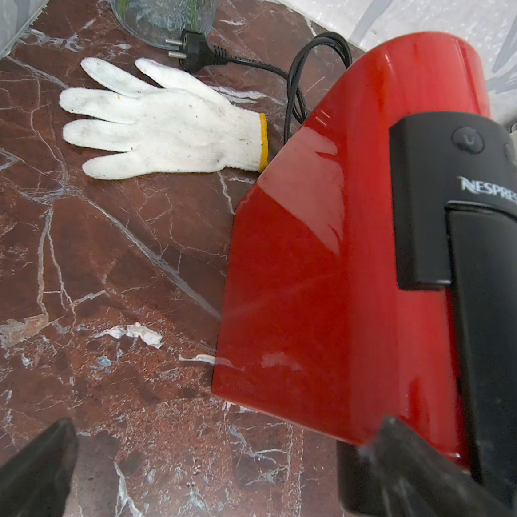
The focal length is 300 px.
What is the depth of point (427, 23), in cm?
43.2
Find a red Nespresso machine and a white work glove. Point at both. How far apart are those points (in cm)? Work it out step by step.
Red Nespresso machine: at (386, 317), depth ≈ 11.2 cm
White work glove: at (176, 129), depth ≈ 31.2 cm
Offset in the image plane ≈ 18.7 cm
Depth offset = 31.2 − 11.2 = 20.0 cm
Distance = √(offset in the image plane² + depth offset²) = √(18.7² + 20.0²) = 27.4 cm
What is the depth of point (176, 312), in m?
0.269
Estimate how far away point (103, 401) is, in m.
0.235
